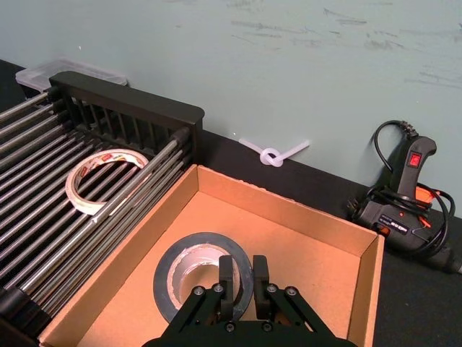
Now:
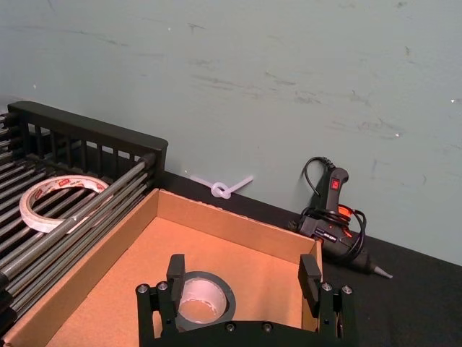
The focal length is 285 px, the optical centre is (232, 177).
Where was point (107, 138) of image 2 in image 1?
[139, 110]
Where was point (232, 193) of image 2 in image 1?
[284, 160]
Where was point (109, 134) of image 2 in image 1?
[141, 106]
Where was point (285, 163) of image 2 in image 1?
[349, 128]
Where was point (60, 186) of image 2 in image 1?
[103, 161]
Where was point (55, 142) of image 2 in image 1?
[96, 113]
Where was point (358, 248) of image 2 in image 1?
[438, 244]
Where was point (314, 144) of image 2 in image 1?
[390, 104]
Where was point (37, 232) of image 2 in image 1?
[82, 213]
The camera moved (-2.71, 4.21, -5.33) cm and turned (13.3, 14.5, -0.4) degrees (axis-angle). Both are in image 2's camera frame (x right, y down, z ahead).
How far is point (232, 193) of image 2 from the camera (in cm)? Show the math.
Same point in image 1: (284, 160)
Lens distortion: small
Corrected for the turn = (284, 160) rotated by (-13.3, -14.5, 0.4) degrees = (211, 227)
Parallax in y = 227 − 193 = 34 px
Pixels from centre = 227 − 177 = 50 px
Depth = (focal length × move down − pixels from centre × move ahead) ÷ parallax = (285 × 4.21 − 50 × (-5.33)) ÷ 34 = (1199.85 − (-266.5)) ÷ 34 = 1466.35 ÷ 34 = 43.1 cm
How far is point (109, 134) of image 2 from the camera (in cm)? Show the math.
Same point in image 1: (141, 106)
Lens distortion: small
Corrected for the turn = (141, 106) rotated by (-13.3, -14.5, 0.4) degrees = (57, 169)
Parallax in x = 57 − 109 = -52 px
Pixels from centre = 57 − 232 = -175 px
Depth = (focal length × move right − pixels from centre × move ahead) ÷ parallax = (285 × (-2.71) − (-175) × (-5.33)) ÷ (-52) = (-772.35 − 932.75) ÷ (-52) = -1705.1 ÷ (-52) = 32.8 cm
